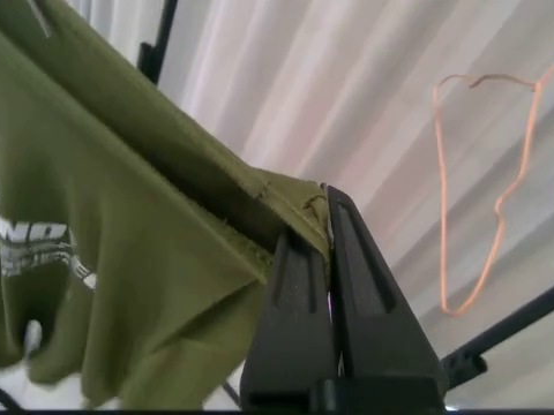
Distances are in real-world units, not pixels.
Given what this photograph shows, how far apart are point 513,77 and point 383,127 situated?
1.146 ft

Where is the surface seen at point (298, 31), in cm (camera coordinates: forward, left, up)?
(115.6, -6.6, 55.1)

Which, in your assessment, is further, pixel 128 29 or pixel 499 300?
pixel 128 29

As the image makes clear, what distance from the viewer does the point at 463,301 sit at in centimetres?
111.8

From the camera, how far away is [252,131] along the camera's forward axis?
1421 mm

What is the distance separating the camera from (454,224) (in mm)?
1066

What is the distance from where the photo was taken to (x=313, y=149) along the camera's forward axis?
1271mm

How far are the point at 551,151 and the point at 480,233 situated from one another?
276mm

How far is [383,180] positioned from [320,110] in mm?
306

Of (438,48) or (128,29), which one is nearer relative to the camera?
(438,48)

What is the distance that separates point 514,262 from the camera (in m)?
0.998

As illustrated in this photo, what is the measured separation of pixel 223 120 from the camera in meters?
1.472

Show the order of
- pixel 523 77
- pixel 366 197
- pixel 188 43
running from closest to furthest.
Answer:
pixel 523 77
pixel 366 197
pixel 188 43

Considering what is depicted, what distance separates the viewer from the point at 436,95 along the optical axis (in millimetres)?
971

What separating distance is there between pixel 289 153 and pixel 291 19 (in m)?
0.441

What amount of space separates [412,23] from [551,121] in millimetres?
414

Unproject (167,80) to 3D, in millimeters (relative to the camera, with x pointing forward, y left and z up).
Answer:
(1580, 463, 541)

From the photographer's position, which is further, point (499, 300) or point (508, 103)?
point (499, 300)

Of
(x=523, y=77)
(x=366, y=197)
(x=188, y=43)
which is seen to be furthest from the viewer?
(x=188, y=43)

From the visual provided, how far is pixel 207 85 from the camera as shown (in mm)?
1460

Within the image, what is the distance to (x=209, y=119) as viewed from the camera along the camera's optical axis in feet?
4.914

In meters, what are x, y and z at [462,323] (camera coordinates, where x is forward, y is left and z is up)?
(1.148, -0.582, -0.365)

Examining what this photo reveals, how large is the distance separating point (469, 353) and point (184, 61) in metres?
1.430
